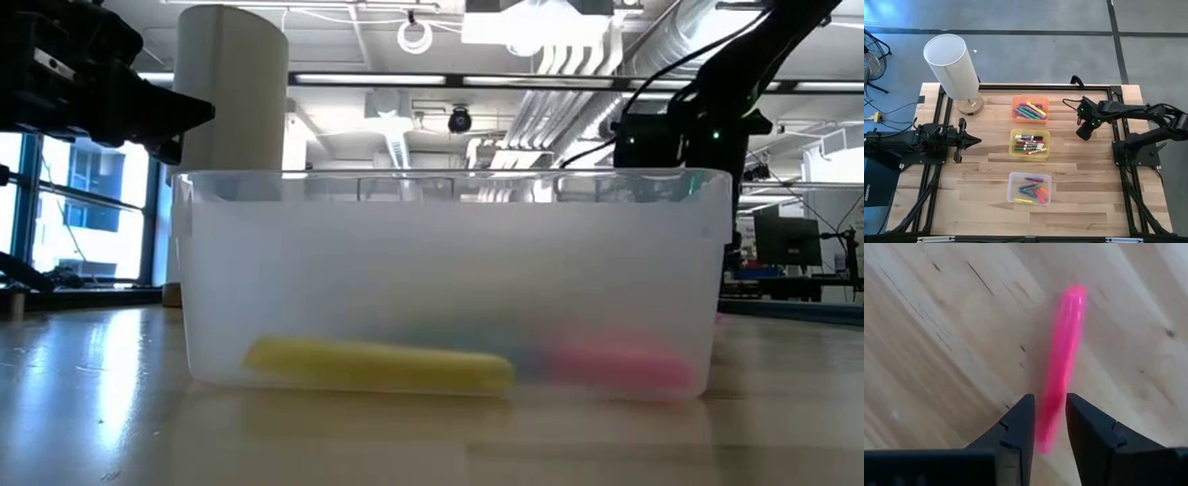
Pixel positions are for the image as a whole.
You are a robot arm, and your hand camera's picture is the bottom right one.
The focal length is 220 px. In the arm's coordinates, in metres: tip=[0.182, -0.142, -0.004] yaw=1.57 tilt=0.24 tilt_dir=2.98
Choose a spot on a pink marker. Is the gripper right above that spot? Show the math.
Pink marker: pixel (1061, 351)
Going straight down, the gripper lands at: (1049, 398)
Offset right in the picture: about 0.005 m
Offset up in the picture: about 0.025 m
Picture right, in the arm's axes = (cos(yaw), sin(yaw)) = (cos(1.57), sin(1.57)) = (0.001, 1.000)
Picture up, in the arm's axes = (-sin(yaw), cos(yaw)) = (-1.000, 0.001)
Move = offset right * picture right + offset up * picture up = 0.005 * (0.001, 1.000) + 0.025 * (-1.000, 0.001) = (-0.025, 0.005) m
Target = tip + move = (0.182, -0.142) + (-0.025, 0.005) = (0.157, -0.137) m
Length of the move = sqrt((-0.025)^2 + 0.005^2) = 0.025 m
Lined up (within 0.02 m)? 0.025 >= 0.02, so no
